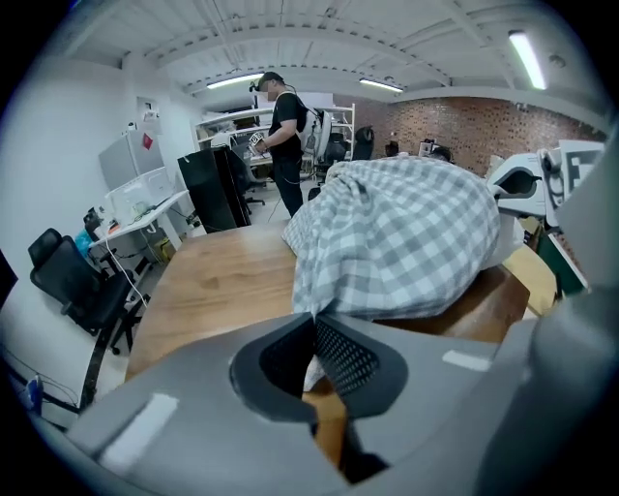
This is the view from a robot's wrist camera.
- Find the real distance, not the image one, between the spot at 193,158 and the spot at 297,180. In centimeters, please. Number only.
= 94.3
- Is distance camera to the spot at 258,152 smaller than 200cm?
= yes
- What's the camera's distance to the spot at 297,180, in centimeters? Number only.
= 125.0
